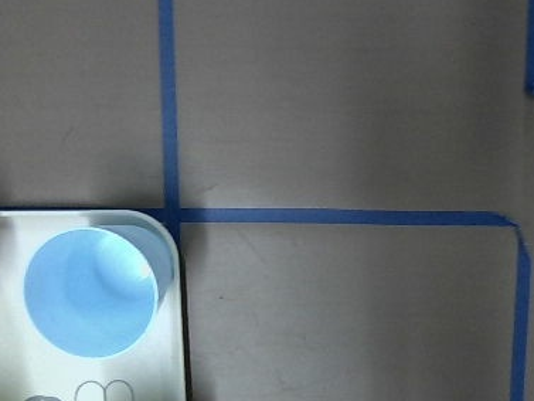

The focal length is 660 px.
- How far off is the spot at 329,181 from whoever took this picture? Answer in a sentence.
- The camera is 0.442 m from the spot at 329,181.
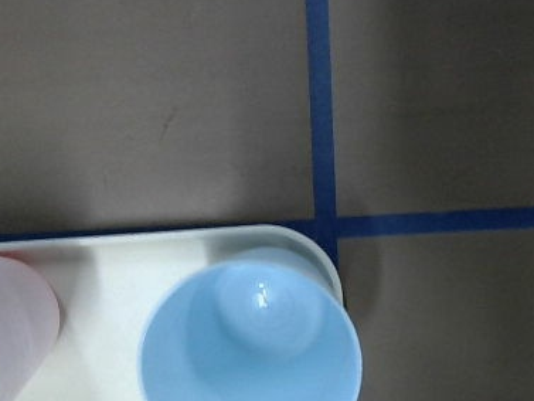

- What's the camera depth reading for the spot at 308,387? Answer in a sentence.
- It's roughly 0.267 m from the lens.
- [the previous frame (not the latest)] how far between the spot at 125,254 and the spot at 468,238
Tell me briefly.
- approx 0.234 m
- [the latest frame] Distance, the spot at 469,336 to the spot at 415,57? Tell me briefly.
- Best guess: 0.131 m.
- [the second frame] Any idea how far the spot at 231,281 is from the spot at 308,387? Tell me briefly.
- About 0.062 m.
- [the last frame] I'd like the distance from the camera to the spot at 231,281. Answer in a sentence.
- I'd estimate 0.301 m.
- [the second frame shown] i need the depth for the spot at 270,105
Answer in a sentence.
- It's roughly 0.297 m from the lens.
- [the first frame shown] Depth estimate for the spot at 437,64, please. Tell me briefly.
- 0.427 m from the camera.
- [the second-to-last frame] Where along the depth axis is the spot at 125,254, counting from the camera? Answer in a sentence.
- The spot at 125,254 sits about 0.457 m away.
